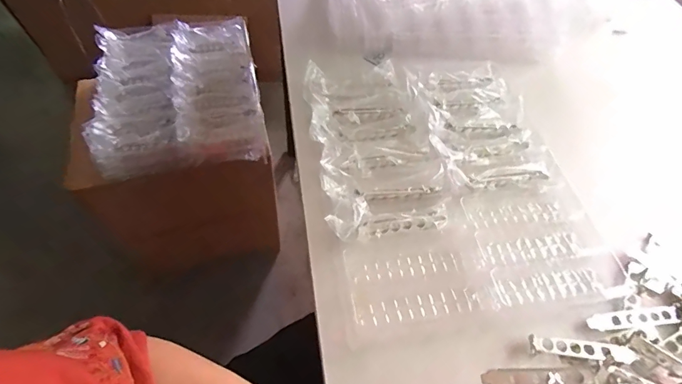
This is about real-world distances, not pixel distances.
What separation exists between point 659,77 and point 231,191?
0.954 metres

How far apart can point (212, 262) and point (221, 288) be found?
0.106 meters

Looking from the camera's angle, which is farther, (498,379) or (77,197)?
(77,197)

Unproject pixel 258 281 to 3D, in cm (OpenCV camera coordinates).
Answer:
(-25.8, 28.0, 124.6)

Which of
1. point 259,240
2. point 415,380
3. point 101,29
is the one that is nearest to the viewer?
point 415,380

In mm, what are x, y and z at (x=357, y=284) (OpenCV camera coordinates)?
(20, 109, 475)

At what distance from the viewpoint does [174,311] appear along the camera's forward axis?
1153mm

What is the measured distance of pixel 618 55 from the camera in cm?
82.6

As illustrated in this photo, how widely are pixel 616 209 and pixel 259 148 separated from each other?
2.144 feet

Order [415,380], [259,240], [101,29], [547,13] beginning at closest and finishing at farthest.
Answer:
1. [415,380]
2. [547,13]
3. [101,29]
4. [259,240]

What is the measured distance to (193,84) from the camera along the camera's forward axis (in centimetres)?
89.1

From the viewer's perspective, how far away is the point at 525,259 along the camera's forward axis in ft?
1.667

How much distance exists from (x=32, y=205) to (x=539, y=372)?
945 mm

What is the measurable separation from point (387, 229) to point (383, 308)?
0.336 ft

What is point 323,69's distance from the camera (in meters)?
0.736

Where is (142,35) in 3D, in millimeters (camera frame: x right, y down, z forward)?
(-496, -391, 1002)

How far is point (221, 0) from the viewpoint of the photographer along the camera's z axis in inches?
58.18

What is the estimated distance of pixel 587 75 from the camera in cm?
85.5

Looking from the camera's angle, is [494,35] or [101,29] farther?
[101,29]

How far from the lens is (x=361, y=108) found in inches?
24.68

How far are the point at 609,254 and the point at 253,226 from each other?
84.0cm

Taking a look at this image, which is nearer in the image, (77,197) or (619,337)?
(619,337)

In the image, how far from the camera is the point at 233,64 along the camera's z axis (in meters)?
0.939
